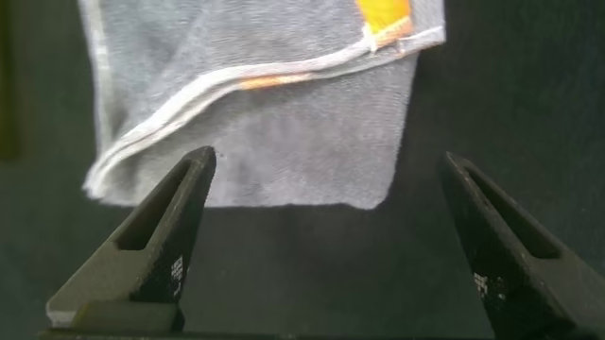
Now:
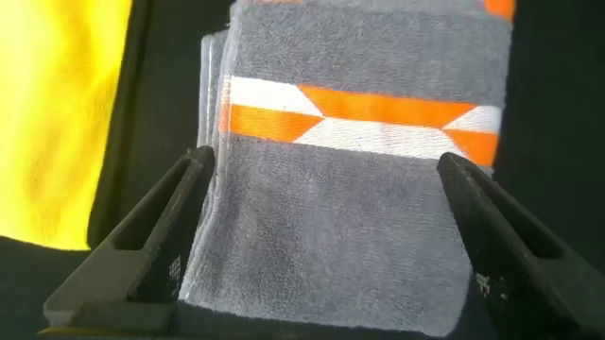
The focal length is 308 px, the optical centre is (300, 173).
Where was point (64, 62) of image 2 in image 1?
out of view
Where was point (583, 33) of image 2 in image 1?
out of view
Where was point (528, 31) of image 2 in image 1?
out of view
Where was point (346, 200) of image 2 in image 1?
hidden
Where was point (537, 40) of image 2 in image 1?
out of view
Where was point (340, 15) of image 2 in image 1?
out of view
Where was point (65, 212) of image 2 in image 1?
out of view
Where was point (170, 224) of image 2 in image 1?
on the gripper
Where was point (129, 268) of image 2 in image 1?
on the gripper
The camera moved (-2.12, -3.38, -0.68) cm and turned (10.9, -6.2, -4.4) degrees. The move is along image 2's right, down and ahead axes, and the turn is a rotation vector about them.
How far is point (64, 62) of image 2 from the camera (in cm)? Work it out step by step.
In image 1: out of view, so can't triangulate
Depth ~ 20.6 cm
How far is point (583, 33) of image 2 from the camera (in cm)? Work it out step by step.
In image 1: out of view, so can't triangulate
Depth ~ 19.0 cm
